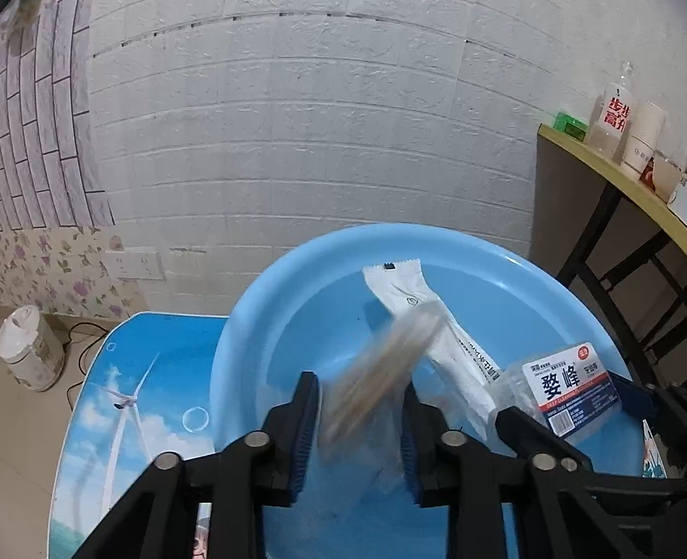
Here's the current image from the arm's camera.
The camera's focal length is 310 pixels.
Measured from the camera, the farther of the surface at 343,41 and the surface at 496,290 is the surface at 343,41.
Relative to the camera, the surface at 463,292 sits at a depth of 24 centimeters.
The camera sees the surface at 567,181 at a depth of 52 centimeters.
